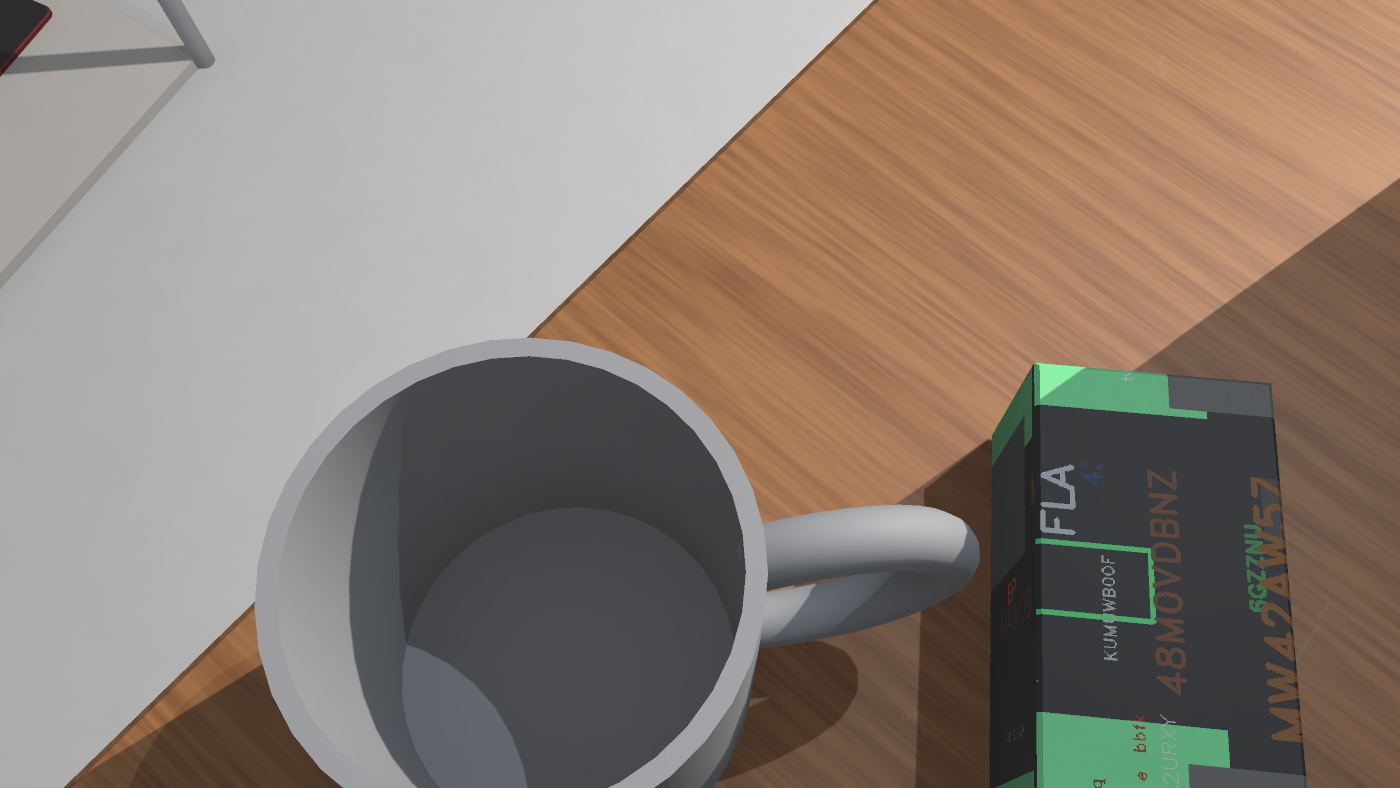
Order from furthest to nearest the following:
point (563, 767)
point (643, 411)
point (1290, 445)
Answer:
point (1290, 445) → point (563, 767) → point (643, 411)

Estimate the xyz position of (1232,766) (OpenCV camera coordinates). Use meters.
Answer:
(0.084, 0.059, 0.193)

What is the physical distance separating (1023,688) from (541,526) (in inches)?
3.81

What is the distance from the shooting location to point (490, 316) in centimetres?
126.9

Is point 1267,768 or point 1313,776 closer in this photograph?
point 1267,768

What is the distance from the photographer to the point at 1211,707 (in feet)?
0.644

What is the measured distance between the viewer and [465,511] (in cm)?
22.8

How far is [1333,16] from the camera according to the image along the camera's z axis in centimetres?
29.7

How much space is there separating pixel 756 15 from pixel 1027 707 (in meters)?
1.310

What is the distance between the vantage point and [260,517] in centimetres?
118.7

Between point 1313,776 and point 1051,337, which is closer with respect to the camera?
point 1313,776

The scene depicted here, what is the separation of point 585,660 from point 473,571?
0.029m

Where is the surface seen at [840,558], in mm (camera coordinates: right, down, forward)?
(20, 24, 177)

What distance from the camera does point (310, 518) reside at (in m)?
0.176

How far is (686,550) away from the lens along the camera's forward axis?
0.792 ft

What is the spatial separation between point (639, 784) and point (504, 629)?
0.283 feet

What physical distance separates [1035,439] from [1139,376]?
2.3 cm

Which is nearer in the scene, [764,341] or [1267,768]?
[1267,768]

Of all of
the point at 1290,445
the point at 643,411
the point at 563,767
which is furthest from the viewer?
the point at 1290,445

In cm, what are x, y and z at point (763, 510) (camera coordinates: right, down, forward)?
(1.3, 2.4, 24.9)

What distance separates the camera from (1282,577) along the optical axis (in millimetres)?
204

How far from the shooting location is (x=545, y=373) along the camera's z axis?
0.185 meters

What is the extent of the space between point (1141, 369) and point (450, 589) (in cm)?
15.1
